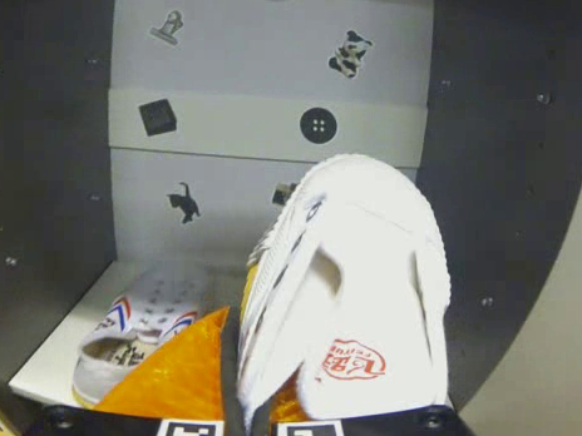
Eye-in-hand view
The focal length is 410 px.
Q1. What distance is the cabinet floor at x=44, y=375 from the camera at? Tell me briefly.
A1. I'd say 28.1 centimetres.

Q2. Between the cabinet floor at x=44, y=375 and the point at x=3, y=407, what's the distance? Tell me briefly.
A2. 5.6 centimetres

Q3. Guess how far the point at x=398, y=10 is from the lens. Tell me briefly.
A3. About 38.2 centimetres.

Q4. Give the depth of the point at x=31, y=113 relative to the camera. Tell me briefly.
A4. Close to 27.0 centimetres.

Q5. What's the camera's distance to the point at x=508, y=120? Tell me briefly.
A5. It's 26.4 centimetres away.

